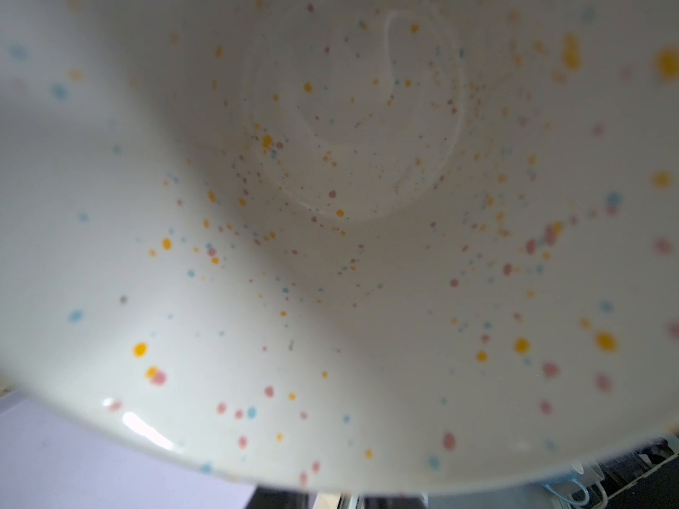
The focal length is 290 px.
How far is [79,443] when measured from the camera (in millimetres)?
242

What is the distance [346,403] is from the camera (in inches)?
2.58

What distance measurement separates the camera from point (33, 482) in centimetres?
21.4

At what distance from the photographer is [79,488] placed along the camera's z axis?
227 mm

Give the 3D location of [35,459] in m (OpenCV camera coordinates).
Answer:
(-0.228, 0.144, 0.222)

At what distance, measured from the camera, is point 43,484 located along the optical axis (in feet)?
0.713

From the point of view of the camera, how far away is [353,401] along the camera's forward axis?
6.6cm

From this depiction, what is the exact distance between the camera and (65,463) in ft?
0.755

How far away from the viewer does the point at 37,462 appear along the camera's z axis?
22.2 centimetres

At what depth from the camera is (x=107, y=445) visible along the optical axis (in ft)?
0.828
